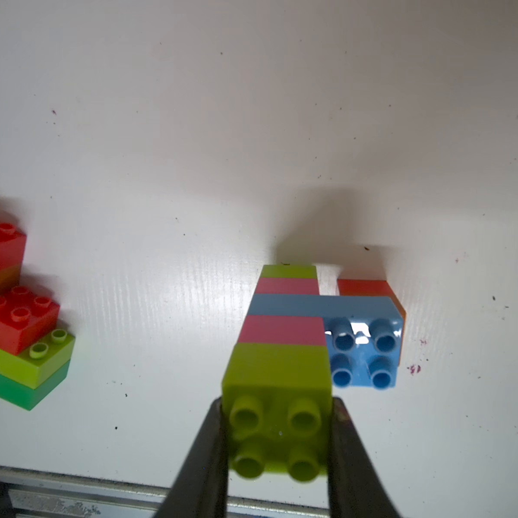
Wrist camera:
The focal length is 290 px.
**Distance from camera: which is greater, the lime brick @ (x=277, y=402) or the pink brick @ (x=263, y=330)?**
The pink brick

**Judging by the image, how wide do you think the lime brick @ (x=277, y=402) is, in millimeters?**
Around 31 mm

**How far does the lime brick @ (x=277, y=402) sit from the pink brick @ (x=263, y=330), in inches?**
Around 1.2 in

